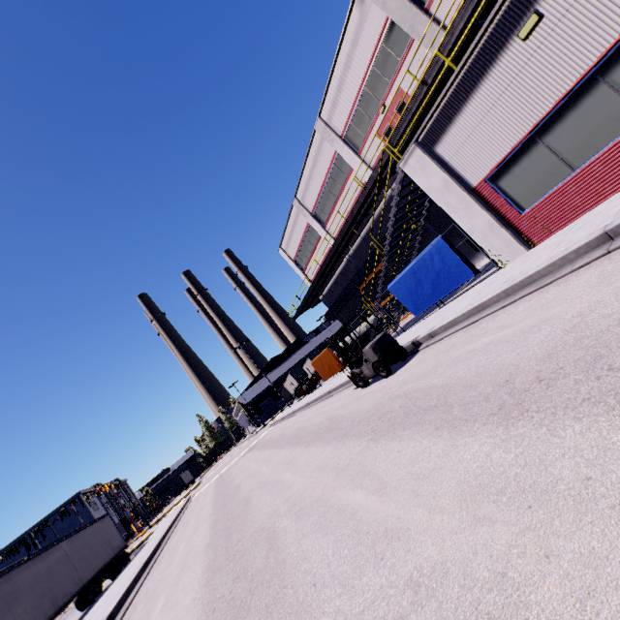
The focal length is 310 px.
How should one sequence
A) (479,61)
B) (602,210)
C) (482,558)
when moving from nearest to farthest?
(482,558), (602,210), (479,61)

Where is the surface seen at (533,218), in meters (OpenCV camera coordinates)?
(6.45, -2.65, 8.96)

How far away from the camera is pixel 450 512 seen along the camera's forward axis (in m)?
2.67

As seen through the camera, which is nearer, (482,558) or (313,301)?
(482,558)

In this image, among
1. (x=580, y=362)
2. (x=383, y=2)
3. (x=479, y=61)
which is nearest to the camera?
(x=580, y=362)

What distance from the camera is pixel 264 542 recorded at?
17.7 ft

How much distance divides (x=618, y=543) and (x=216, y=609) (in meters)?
5.21

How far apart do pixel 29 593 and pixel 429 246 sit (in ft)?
71.7

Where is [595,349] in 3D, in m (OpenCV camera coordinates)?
(2.89, 0.40, 3.14)

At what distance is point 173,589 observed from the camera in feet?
23.6

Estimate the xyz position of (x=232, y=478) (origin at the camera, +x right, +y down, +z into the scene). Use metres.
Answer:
(-4.92, 10.61, 19.56)

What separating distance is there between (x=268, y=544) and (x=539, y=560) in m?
4.63

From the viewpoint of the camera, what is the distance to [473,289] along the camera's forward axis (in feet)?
34.7

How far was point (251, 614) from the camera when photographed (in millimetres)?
3672

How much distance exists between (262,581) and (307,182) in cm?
2734

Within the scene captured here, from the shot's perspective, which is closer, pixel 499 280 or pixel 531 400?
pixel 531 400

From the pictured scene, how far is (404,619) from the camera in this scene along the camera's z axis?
2.13 meters

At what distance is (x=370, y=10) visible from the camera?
1639 centimetres

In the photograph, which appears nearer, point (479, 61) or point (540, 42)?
point (540, 42)

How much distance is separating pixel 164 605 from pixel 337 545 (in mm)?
5848

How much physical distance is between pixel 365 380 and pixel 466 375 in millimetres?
6127

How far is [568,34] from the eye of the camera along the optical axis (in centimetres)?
665

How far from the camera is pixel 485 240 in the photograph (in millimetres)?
10078
